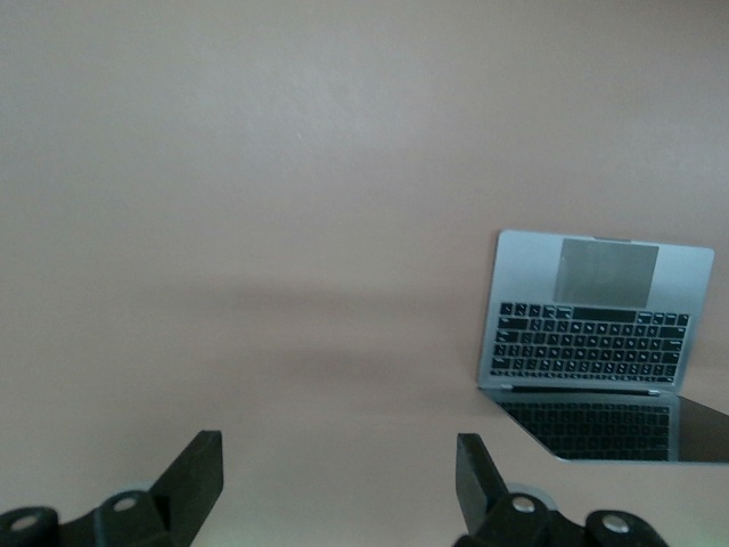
<question>Give the depth of pixel column 172, row 311 relative to the camera. Measure in centimetres.</question>
<answer>52.2 cm</answer>
<question>Guess how far pixel column 211, row 112 is from the lens. Measure in centimetres.</question>
<answer>48.3 cm</answer>
<question>how far away is pixel column 215, row 325 from the camera in this shot
Measure in centimetres.</question>
<answer>53.1 cm</answer>
<question>Please determine how far apart pixel column 607, row 236 and pixel column 172, row 253 are. Measure in centimetres.</question>
<answer>54.0 cm</answer>
<question>Would pixel column 428, row 484 be more than 100 cm from the camera in this shot?</question>
<answer>No</answer>
<question>Tell me how far it is between pixel column 211, row 112 and pixel column 428, row 484. Measure in centimetres.</question>
<answer>54.8 cm</answer>
<question>Is pixel column 172, row 253 more in the foreground than pixel column 370, row 475?</question>
<answer>Yes</answer>
<question>Compute the depth of pixel column 607, row 236 in camera coordinates. Measure in centimetres.</question>
<answer>56.7 cm</answer>
